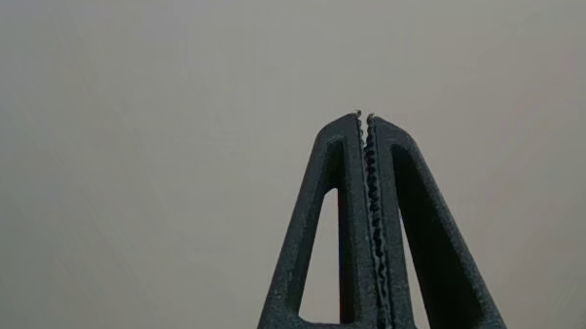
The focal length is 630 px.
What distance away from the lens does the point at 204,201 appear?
1.887 feet

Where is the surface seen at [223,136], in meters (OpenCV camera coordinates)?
(-0.059, -0.024, 0.534)

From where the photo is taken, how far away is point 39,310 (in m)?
0.652

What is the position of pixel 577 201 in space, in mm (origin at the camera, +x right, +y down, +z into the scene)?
(275, 36, 603)

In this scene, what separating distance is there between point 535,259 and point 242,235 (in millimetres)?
306

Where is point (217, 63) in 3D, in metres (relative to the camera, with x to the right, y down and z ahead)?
(-0.059, -0.079, 0.493)

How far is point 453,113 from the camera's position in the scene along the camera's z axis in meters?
0.531

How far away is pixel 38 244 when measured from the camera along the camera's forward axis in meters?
0.596

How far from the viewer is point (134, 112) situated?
0.515 m

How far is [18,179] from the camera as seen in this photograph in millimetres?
550

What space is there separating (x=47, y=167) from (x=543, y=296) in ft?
1.731

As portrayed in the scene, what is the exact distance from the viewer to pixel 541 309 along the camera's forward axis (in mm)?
703

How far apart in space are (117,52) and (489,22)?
28.5 cm

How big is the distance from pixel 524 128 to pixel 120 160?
0.350m

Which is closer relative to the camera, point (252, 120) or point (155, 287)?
point (252, 120)

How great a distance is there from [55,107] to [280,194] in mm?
205

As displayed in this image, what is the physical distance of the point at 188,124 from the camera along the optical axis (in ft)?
1.720

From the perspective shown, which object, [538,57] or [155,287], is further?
[155,287]

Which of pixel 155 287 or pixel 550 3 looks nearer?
pixel 550 3

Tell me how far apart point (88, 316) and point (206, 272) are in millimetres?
142

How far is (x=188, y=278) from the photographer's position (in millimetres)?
634
